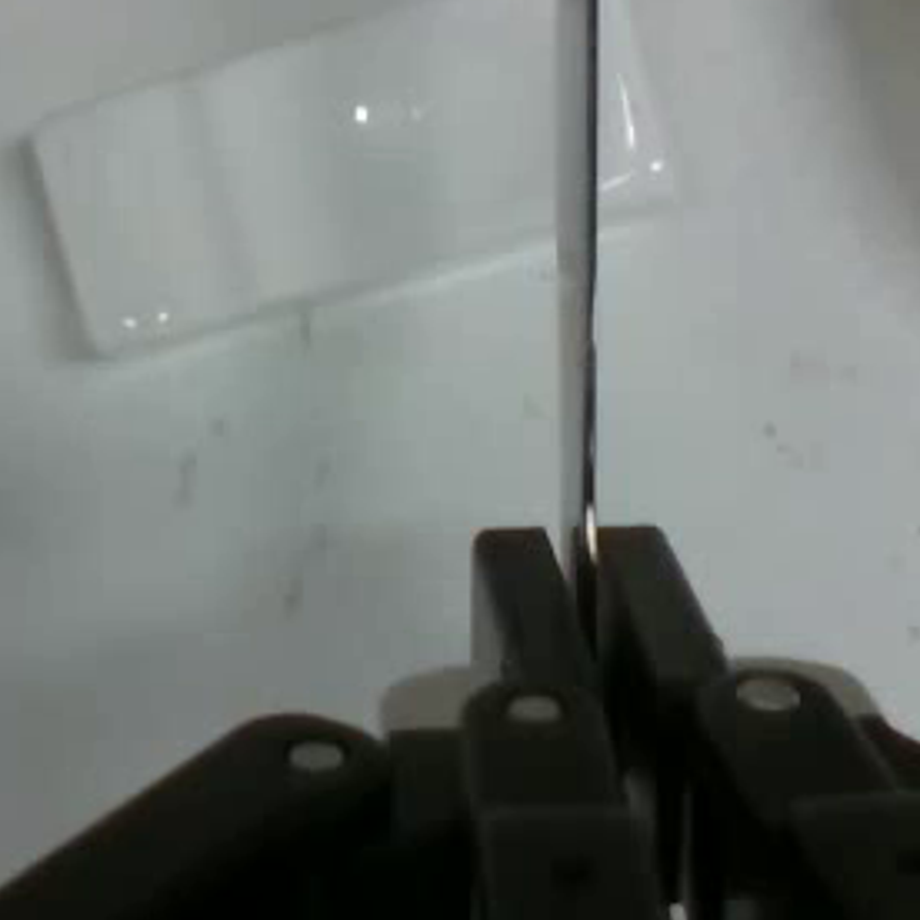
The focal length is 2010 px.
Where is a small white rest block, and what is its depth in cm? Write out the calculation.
Pixel: (321, 198)
Edge pixels: (58, 241), (555, 100)
Size in the image = √((555 − 58)² + (241 − 100)²) = 517 px
True size ≈ 6.4 cm
Distance from the camera = focal length × true size / size in the image = 2010 × 6.4 / 517 = 24.9 cm
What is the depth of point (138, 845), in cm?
13.2
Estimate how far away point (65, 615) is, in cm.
26.5
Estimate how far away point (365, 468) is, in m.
0.258
